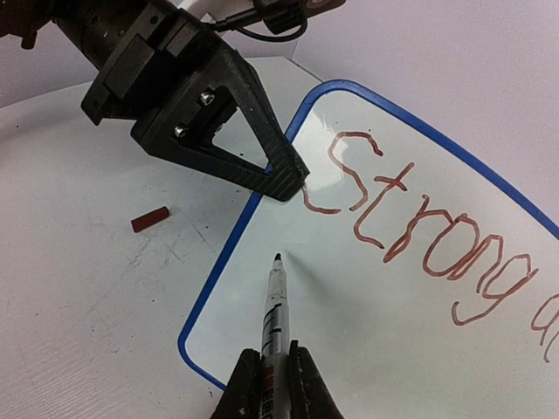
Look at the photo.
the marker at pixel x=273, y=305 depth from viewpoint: 110 mm
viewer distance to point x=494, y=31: 360 mm
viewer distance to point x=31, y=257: 222 mm
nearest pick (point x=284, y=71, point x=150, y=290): Point x=150, y=290
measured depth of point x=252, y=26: 588 mm
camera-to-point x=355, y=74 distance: 622 mm
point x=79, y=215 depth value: 268 mm
